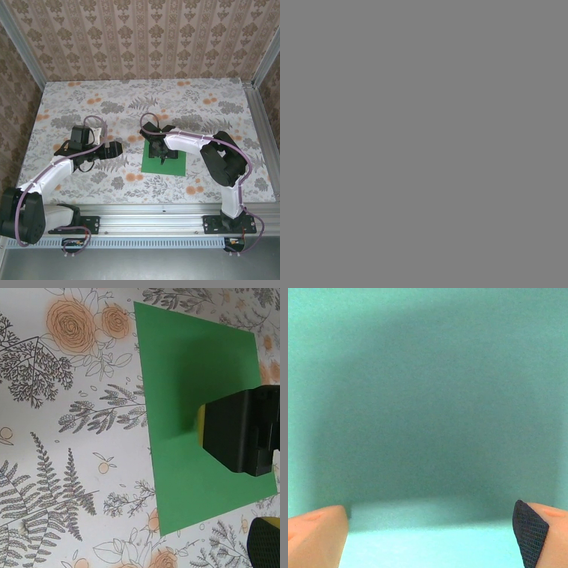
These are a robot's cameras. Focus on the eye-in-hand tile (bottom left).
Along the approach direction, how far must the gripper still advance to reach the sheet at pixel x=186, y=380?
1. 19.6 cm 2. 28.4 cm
1

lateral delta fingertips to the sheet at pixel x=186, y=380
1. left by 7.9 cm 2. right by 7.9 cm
2

